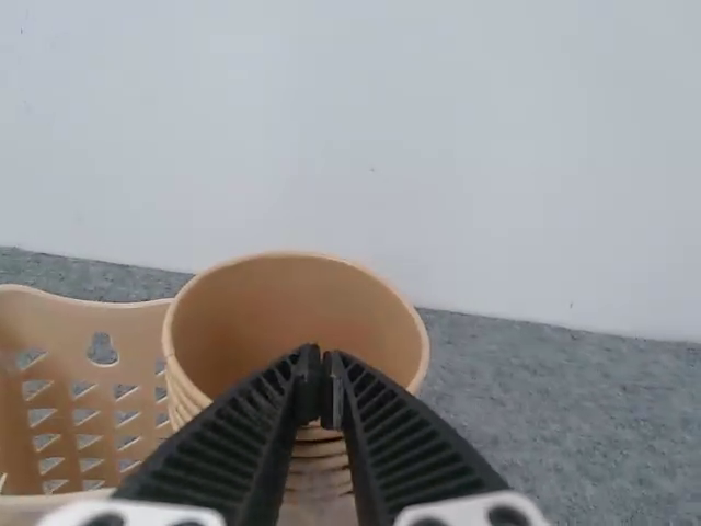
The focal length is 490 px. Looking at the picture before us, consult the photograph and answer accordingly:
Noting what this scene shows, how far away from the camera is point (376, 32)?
35.4 cm

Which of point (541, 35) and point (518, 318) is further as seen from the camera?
point (518, 318)

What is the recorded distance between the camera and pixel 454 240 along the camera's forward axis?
1.470 ft

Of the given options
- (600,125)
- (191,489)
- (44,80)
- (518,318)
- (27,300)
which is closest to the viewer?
(191,489)

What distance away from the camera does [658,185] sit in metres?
0.432

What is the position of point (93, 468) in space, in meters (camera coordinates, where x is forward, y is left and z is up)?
(0.217, 0.117, -0.090)

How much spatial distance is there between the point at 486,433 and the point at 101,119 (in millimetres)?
368

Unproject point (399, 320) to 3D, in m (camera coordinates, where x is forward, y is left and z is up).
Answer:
(0.162, -0.012, -0.019)

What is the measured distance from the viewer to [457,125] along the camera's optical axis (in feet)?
1.288

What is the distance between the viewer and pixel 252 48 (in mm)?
354

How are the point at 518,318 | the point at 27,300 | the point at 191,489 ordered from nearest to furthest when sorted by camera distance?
the point at 191,489 → the point at 27,300 → the point at 518,318

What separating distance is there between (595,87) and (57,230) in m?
0.451

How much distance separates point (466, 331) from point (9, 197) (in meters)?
0.400

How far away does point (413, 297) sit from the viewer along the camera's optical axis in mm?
479

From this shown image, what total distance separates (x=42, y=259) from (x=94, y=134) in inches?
4.71

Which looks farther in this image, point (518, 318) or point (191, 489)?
point (518, 318)

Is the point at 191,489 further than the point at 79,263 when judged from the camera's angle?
No

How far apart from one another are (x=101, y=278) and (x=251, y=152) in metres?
0.163

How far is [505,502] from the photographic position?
2.95 inches

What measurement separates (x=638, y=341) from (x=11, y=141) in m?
0.585

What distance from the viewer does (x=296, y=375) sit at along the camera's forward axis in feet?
0.368

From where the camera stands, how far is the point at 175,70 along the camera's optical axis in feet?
1.174

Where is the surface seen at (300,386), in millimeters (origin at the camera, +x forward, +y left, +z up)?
(112, 14, -28)
